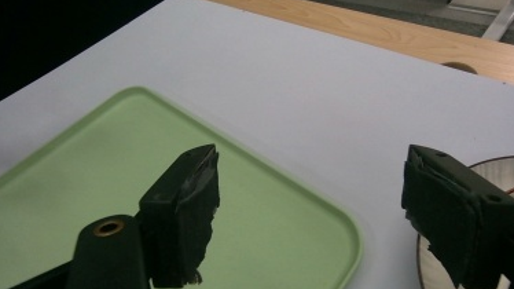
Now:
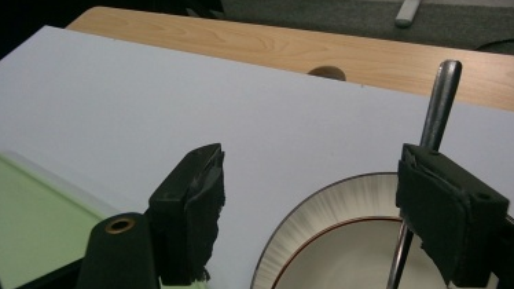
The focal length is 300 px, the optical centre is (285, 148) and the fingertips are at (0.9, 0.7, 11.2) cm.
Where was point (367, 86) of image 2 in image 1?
[510, 83]
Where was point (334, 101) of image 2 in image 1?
[474, 92]
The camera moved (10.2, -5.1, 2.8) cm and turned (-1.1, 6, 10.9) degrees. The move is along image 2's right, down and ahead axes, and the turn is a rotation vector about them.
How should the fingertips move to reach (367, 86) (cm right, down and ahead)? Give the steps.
In image 1: (510, 83)
Lens distortion: small
With the camera's turn undone = (510, 83) rotated by (1.1, -6, -10.9) degrees = (450, 45)
Shift in x = 450 - 367 = 83 px
Pixels from centre = 450 - 285 = 165 px
Depth = (focal length · move right - pixels from centre · move ahead) / shift = (300 · 10.2 - 165 · 2.8) / 83 = (3060 - 462) / 83 = 2598 / 83 = 31.3 cm
Right of the camera = (x - centre x) · depth / focal length = (367 - 285) · 31.3 / 300 = 8.6 cm
Down from the camera = (y - centre y) · depth / focal length = (86 - 148) · 31.3 / 300 = -6.5 cm
Offset = (right, down, depth) - fingertips = (8.6, -6.5, 31.3) - (0.9, 0.7, 11.2) = (7.7, -7.2, 20.1) cm
Would the fingertips close on that exact spot? no
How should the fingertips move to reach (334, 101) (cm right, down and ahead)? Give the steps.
In image 1: (474, 92)
Lens distortion: small
With the camera's turn undone = (474, 92) rotated by (1.1, -6, -10.9) degrees = (420, 59)
Shift in x = 420 - 334 = 86 px
Pixels from centre = 420 - 285 = 135 px
Depth = (focal length · move right - pixels from centre · move ahead) / shift = (300 · 10.2 - 135 · 2.8) / 86 = (3060 - 378) / 86 = 2682 / 86 = 31.2 cm
Right of the camera = (x - centre x) · depth / focal length = (334 - 285) · 31.2 / 300 = 5.1 cm
Down from the camera = (y - centre y) · depth / focal length = (101 - 148) · 31.2 / 300 = -4.9 cm
Offset = (right, down, depth) - fingertips = (5.1, -4.9, 31.2) - (0.9, 0.7, 11.2) = (4.2, -5.6, 20.0) cm
Would the fingertips close on that exact spot? no
